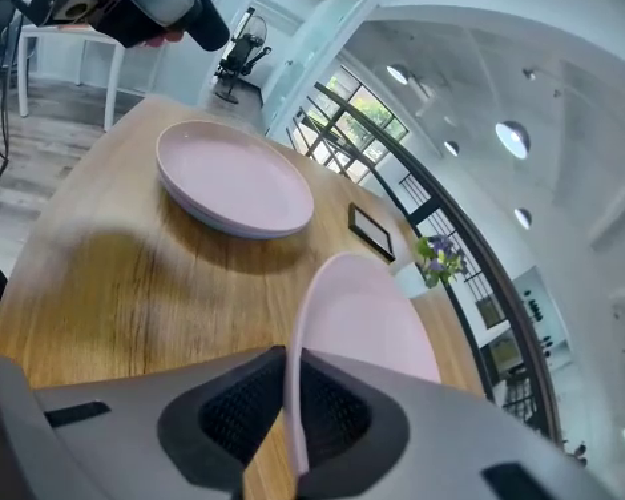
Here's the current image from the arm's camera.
### distance from camera to the point at (x=216, y=394) in centimetres?
5.8 cm

### Estimate the real-world distance between the point at (x=225, y=343) and the point at (x=214, y=244). [centimetres]
11.3 cm

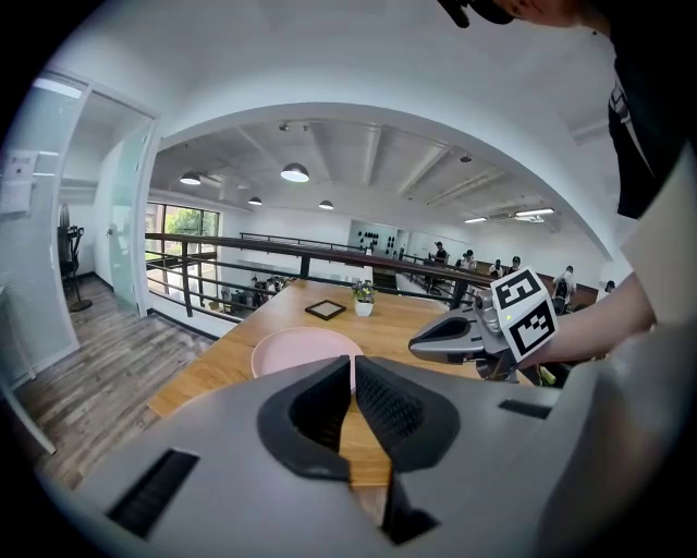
### distance from camera to the point at (x=459, y=329) in centimetres?
22.1 cm

### Estimate the real-world distance between the point at (x=367, y=182) and the point at (x=317, y=205). [centimetres]
199.1 cm

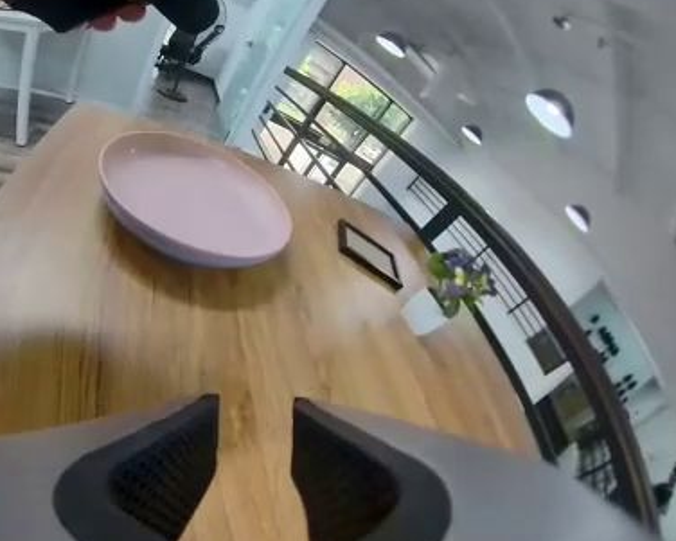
### distance from camera to the point at (x=29, y=340) in centimetres?
10.2 cm

### Estimate the real-world distance between the point at (x=29, y=340) and the point at (x=373, y=44). [centimetres]
572.6 cm

